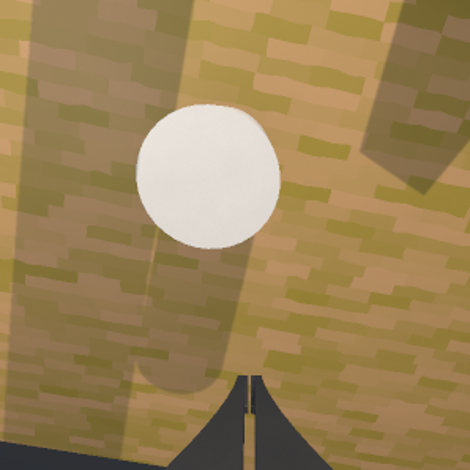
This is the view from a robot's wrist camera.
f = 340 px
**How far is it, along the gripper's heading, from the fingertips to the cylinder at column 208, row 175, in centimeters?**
4.6 cm

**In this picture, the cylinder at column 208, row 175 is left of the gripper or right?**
Left

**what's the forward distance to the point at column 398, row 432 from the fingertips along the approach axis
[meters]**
0.118 m

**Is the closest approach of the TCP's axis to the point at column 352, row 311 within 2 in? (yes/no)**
No

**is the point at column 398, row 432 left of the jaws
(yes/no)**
No

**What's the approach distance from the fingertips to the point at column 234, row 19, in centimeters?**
11.9 cm

